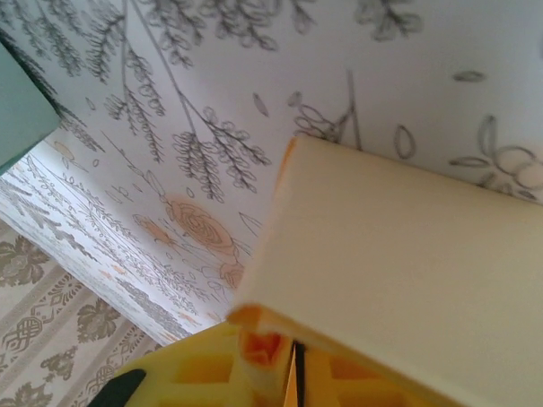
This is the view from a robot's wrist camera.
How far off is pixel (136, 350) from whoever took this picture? Around 57.0 cm
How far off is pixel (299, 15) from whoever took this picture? Around 5.0 cm
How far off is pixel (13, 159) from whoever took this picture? Around 10.7 cm
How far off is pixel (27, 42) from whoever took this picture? Around 9.2 cm
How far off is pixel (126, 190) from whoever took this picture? Around 13.5 cm
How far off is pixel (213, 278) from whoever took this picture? Around 16.2 cm
